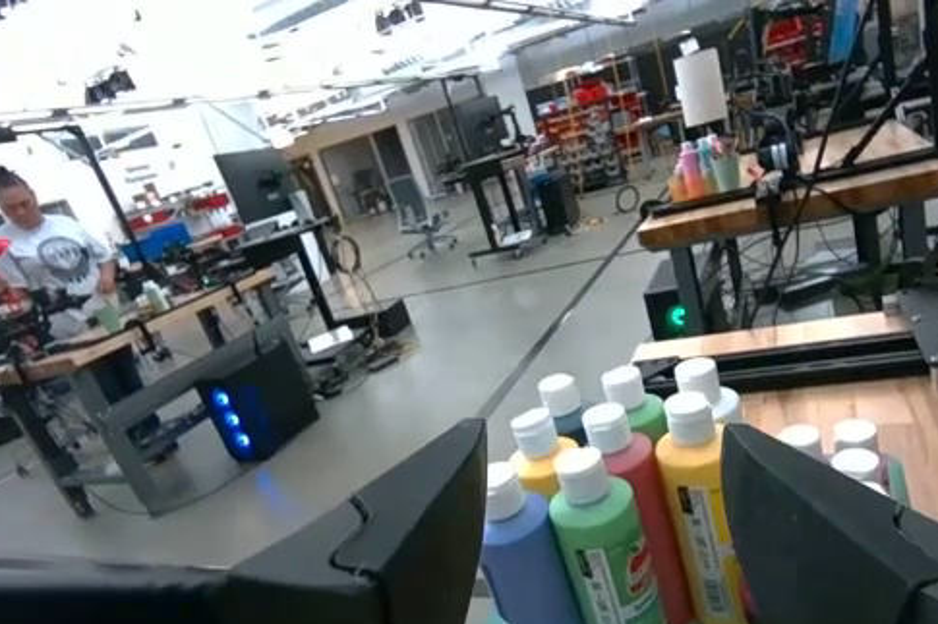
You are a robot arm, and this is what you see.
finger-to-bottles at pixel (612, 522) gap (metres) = 0.241
